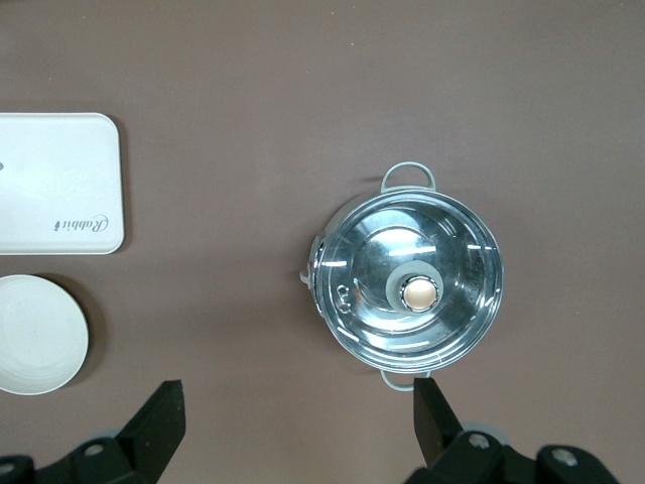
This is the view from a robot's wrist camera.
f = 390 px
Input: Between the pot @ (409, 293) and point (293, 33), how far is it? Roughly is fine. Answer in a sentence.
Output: My estimate is 43 cm.
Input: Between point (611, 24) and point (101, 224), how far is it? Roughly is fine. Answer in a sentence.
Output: My estimate is 86 cm.
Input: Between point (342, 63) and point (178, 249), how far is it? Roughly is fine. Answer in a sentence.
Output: My estimate is 39 cm.
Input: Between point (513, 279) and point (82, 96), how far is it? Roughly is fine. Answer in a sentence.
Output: My estimate is 75 cm.
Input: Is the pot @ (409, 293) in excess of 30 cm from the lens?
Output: yes
